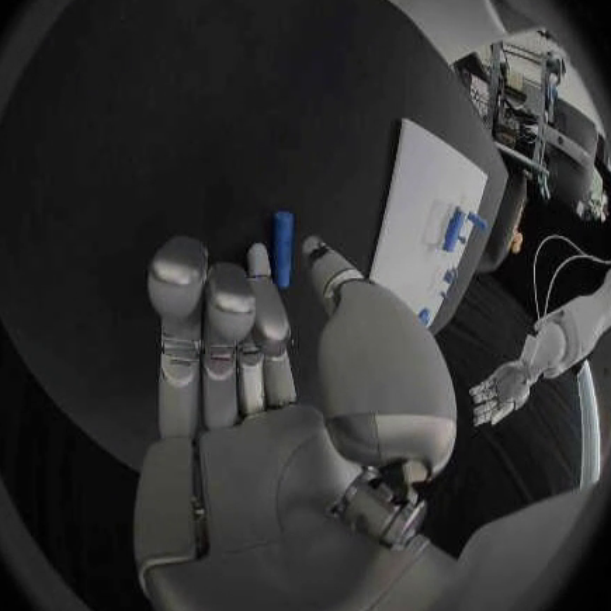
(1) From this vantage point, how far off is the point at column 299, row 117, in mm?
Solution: Depth: 103 mm.
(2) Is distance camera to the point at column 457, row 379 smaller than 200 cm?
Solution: Yes
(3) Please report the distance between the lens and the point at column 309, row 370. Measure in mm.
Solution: Looks like 277 mm.
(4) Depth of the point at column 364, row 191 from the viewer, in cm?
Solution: The depth is 16.2 cm.
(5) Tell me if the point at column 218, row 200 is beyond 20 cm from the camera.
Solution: No
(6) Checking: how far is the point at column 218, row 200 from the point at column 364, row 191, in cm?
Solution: Around 12.9 cm, point to point.
